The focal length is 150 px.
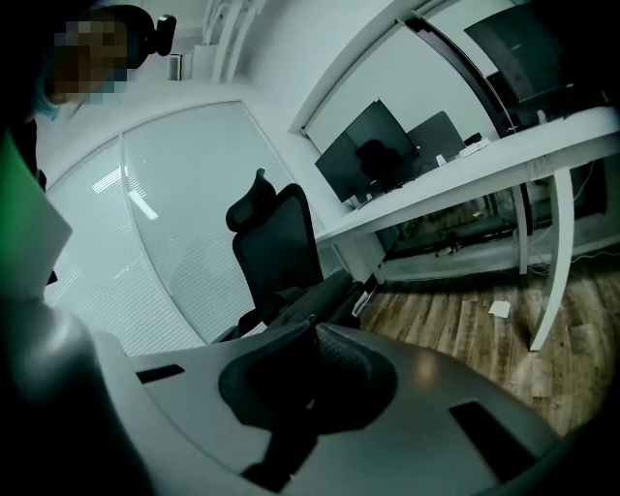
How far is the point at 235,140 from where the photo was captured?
994 millimetres

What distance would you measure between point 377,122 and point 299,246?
0.779 metres

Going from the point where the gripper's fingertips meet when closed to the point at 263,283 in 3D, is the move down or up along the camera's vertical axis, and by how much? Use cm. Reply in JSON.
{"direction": "down", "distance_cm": 11.3}

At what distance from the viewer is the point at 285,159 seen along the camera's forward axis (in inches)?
46.63

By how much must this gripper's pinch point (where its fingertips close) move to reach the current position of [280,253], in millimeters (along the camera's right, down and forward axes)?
(-122, -31, 473)

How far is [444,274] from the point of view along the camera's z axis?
2.965 ft

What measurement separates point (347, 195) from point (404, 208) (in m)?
0.692

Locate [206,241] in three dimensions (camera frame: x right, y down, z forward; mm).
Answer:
(-649, -37, 789)

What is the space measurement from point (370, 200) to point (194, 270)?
1231mm

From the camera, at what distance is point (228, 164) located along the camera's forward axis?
93.5 cm

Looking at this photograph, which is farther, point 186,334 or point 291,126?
point 291,126

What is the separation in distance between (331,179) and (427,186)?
75.6 cm

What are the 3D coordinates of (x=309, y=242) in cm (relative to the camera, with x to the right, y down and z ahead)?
(-1.0, -1.7, 49.7)

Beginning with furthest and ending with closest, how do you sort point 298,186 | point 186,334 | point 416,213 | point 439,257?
point 439,257 > point 186,334 > point 298,186 > point 416,213

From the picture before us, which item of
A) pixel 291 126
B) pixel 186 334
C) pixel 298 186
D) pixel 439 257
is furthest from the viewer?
pixel 291 126

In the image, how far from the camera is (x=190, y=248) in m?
0.732

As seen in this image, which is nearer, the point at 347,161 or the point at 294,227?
the point at 294,227

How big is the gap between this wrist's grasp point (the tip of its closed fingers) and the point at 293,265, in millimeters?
447

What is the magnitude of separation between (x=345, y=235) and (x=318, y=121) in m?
1.283

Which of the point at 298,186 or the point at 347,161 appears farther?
the point at 347,161

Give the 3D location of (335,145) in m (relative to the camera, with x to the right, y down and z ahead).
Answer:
(0.152, -0.675, 0.853)

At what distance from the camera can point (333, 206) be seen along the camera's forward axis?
1.326 m

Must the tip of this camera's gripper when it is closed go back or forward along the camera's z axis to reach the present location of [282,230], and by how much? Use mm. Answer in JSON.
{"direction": "forward", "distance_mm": 458}

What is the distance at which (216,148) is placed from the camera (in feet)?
2.956

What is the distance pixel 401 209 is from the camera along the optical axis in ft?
1.311

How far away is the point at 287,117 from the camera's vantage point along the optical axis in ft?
3.834

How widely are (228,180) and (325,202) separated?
82.1 centimetres
